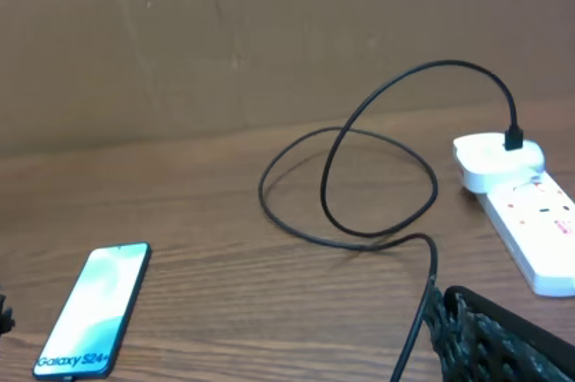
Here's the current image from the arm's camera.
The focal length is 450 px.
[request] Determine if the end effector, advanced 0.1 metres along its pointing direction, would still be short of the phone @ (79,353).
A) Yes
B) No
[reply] A
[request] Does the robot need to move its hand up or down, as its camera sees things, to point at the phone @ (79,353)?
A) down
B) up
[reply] A
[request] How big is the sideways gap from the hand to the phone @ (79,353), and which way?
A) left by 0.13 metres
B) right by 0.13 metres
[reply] A
